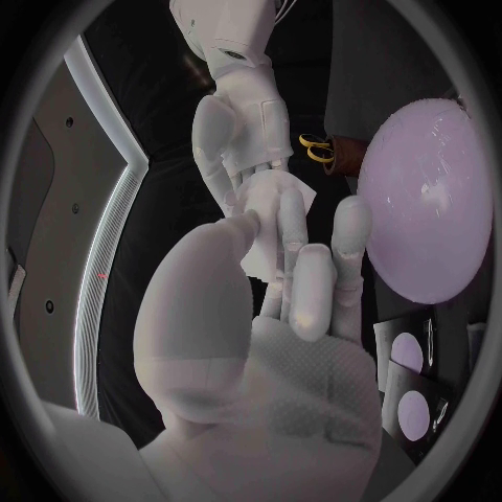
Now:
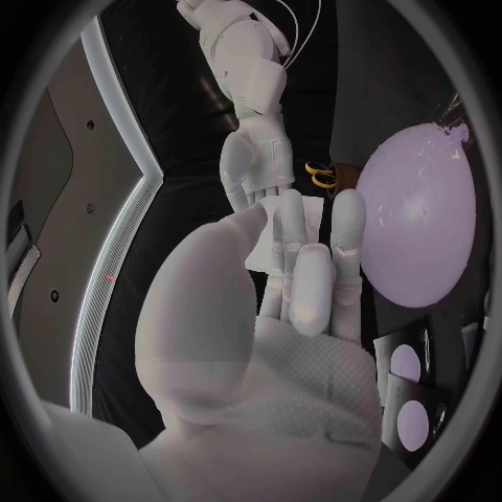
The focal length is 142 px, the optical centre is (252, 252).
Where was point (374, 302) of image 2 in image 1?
[375, 286]
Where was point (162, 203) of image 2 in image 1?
[149, 190]
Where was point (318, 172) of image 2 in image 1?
[314, 144]
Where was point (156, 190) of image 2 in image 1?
[142, 178]
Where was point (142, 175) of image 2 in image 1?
[127, 163]
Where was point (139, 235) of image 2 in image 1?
[128, 227]
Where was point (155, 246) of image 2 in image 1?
[144, 236]
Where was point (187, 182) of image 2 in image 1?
[174, 165]
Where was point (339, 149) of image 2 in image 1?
[335, 121]
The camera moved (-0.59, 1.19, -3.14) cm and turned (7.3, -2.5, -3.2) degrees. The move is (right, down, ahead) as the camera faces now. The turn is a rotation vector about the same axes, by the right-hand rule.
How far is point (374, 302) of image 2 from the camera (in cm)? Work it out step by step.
Same point in image 1: (375, 286)
Lens distortion: too large to triangulate
Depth ≈ 25.9 cm
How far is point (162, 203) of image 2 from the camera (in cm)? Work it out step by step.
Same point in image 1: (149, 190)
Lens distortion: too large to triangulate
Depth ≈ 107.0 cm
